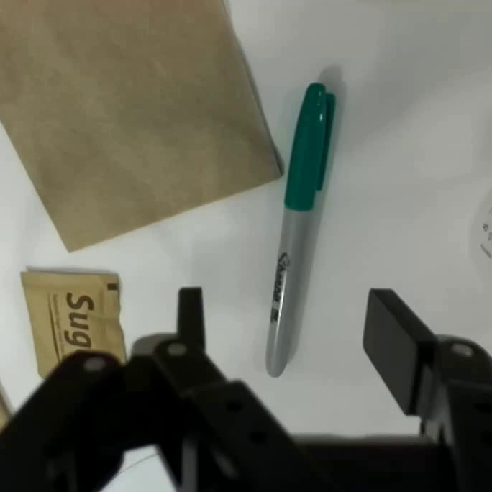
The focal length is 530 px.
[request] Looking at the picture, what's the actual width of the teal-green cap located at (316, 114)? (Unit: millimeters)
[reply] 15 millimeters
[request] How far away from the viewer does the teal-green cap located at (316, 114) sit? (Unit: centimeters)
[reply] 21.1 centimeters
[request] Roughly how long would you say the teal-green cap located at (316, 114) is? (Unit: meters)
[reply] 0.052 meters
